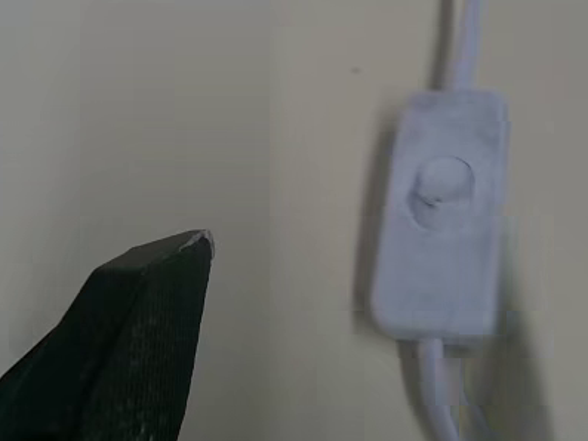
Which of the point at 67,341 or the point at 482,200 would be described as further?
the point at 482,200

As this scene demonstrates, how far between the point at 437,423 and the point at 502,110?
7.1cm

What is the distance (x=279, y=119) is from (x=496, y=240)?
0.069 m

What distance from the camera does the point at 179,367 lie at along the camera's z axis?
0.089 m

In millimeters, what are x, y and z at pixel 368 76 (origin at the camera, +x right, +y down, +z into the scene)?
(21, -41, 162)

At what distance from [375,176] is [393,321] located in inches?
1.61

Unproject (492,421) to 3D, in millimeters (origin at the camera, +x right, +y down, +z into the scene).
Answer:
(40, 41, 115)

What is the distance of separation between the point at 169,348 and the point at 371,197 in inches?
2.82

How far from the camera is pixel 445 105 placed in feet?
0.444

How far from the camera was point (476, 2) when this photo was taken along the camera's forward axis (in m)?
0.170

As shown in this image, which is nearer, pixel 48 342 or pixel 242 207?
pixel 48 342

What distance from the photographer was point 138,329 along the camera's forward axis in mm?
74

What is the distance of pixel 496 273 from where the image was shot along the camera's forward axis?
12.6cm

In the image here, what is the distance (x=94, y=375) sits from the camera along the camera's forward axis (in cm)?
6.6

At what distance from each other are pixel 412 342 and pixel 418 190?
1.29 inches

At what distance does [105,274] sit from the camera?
79 millimetres

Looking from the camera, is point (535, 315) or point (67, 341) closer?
point (67, 341)

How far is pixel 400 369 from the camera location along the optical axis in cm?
12.3

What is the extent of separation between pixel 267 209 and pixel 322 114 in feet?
0.103

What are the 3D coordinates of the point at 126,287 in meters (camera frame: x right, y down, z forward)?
(-0.021, 0.008, 0.076)

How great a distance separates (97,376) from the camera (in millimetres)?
66
